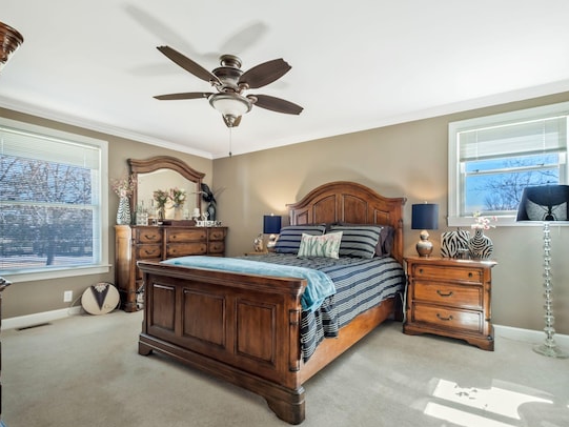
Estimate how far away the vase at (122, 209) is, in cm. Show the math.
Opposite edges: (123, 196), (123, 224)
Physical size ~ 40.7 cm
Apparent size = 224 - 196 = 28 px
Focal length ~ 310 px
Depth = focal length * physical size / apparent size = 310 * 40.7 / 28 = 450.6 cm
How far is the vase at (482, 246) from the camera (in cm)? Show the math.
Opposite edges: (480, 228), (480, 259)
Physical size ~ 31.4 cm
Apparent size = 259 - 228 = 31 px
Depth = focal length * physical size / apparent size = 310 * 31.4 / 31 = 314.0 cm
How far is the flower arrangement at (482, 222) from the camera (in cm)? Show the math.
Opposite edges: (470, 225), (496, 225)
Physical size ~ 26.6 cm
Apparent size = 496 - 470 = 26 px
Depth = focal length * physical size / apparent size = 310 * 26.6 / 26 = 317.2 cm
